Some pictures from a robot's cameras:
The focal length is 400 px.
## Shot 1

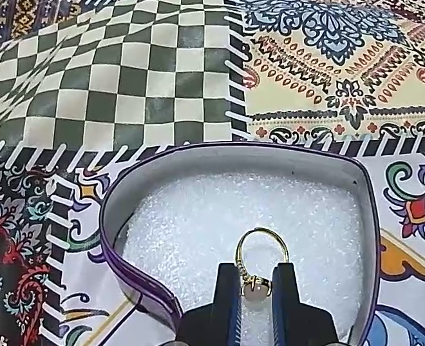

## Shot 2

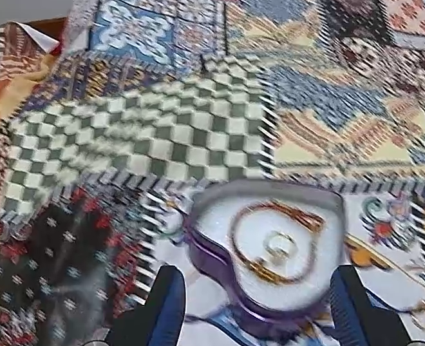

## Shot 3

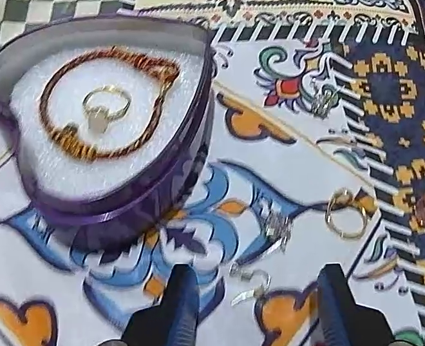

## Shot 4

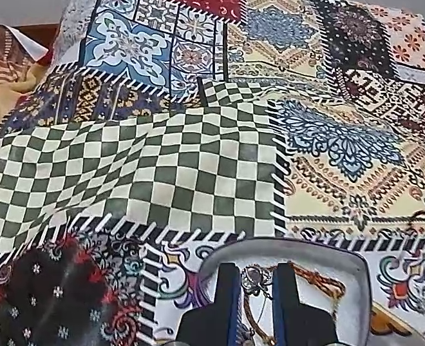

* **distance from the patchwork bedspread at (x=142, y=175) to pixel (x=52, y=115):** 22.8 cm
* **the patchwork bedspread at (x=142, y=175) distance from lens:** 26.3 cm
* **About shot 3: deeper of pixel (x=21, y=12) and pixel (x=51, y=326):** pixel (x=21, y=12)
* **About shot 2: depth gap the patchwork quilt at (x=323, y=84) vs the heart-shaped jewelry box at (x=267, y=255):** 14.1 cm
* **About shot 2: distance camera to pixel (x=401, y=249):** 25.6 cm
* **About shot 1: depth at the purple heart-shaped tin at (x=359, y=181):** 14.4 cm
